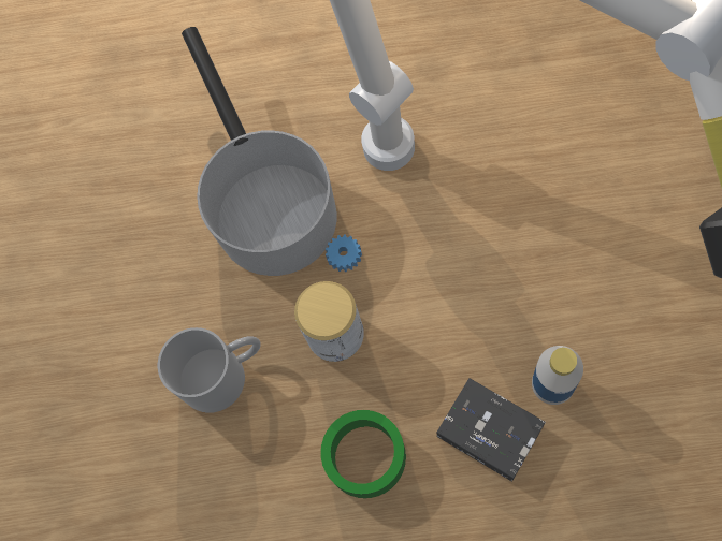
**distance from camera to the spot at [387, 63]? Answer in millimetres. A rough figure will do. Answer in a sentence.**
The spot at [387, 63] sits 1099 mm from the camera.

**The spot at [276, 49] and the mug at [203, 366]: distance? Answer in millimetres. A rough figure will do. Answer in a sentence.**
Going straight from the spot at [276, 49] to the mug at [203, 366] covers 480 mm.

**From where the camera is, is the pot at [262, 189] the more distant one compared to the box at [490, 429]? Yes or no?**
Yes

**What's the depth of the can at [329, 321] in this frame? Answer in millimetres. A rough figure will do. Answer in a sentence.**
The camera is separated from the can at [329, 321] by 1107 mm.

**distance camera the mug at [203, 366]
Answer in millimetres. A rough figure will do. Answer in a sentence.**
Seen from the camera, the mug at [203, 366] lies at a depth of 1213 mm.

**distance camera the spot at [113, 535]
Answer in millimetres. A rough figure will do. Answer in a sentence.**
The spot at [113, 535] appears at a camera distance of 1156 mm.

